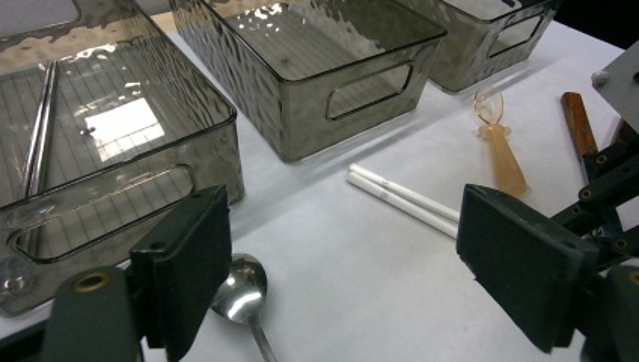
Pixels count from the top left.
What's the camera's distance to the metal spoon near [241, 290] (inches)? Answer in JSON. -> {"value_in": 7.1}
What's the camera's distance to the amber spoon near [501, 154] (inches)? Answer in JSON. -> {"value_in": 10.5}
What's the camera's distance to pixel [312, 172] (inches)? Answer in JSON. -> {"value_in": 10.1}
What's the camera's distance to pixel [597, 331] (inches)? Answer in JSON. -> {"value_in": 2.4}
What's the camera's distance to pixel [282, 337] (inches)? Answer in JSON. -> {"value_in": 7.1}
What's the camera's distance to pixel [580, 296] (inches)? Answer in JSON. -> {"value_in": 2.5}
